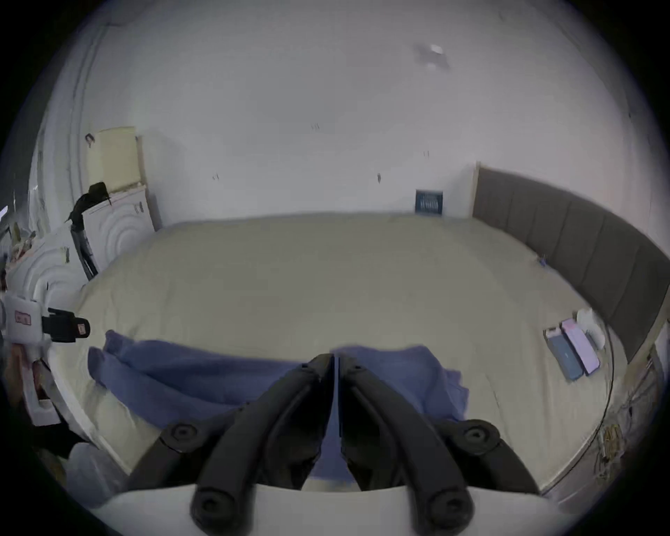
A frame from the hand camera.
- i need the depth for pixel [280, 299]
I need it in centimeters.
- 40.2 centimeters
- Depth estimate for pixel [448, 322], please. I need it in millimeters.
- 328 millimeters
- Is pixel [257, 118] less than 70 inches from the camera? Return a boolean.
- true
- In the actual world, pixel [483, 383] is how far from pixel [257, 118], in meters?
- 1.344 meters
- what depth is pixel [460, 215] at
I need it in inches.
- 42.0 inches
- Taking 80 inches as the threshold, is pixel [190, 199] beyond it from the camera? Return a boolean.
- false
